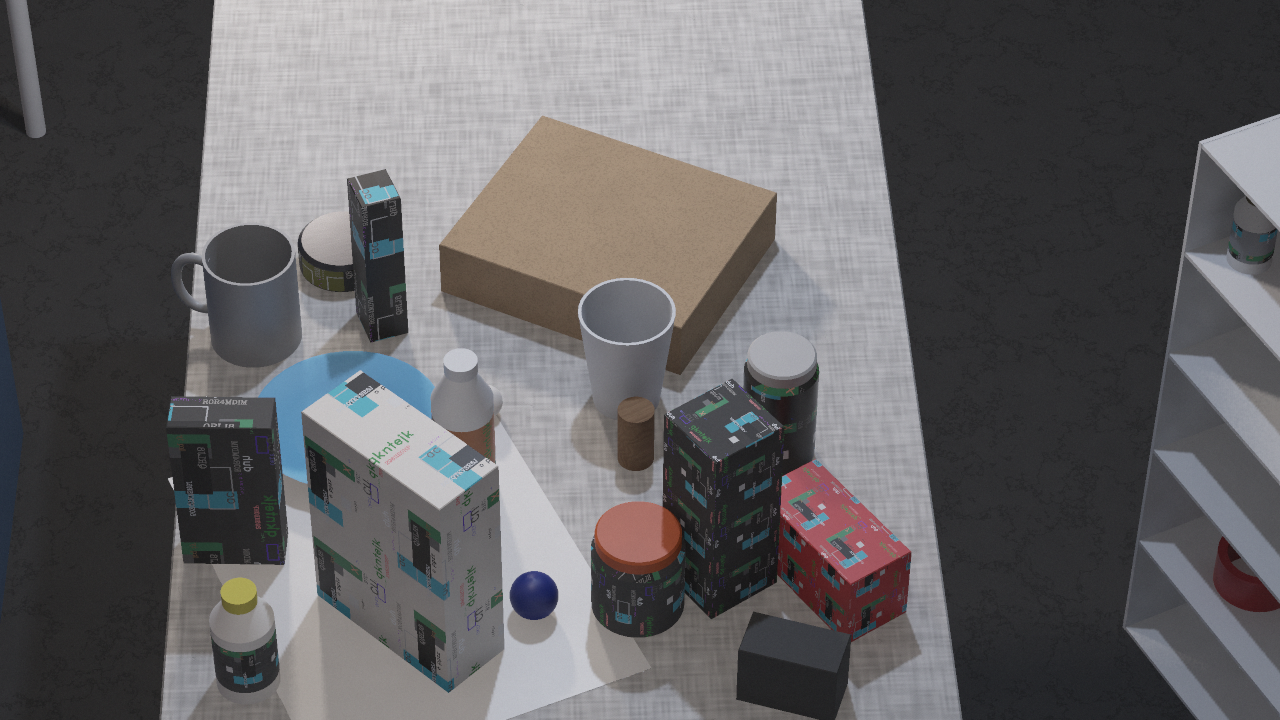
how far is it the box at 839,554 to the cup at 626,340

1.2 ft

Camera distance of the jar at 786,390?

10.0 ft

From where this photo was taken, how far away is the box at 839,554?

9.7 ft

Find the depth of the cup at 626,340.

10.5 ft

